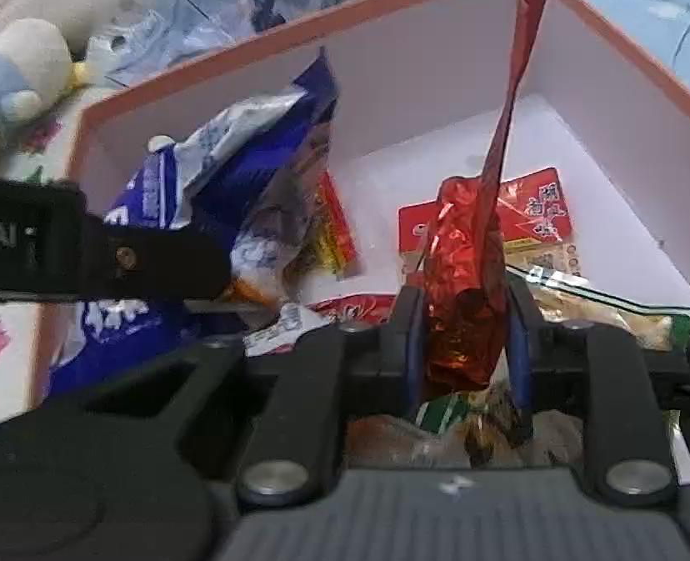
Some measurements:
range to the spot at x=321, y=479: 64 millimeters
real distance the red foil snack packet at x=466, y=285 to the spot at x=573, y=16: 251 millimeters
the red foil snack packet at x=466, y=285 depth estimate: 127 millimeters
straight-line distance the spot at x=139, y=202 to the spot at x=29, y=278: 93 millimeters
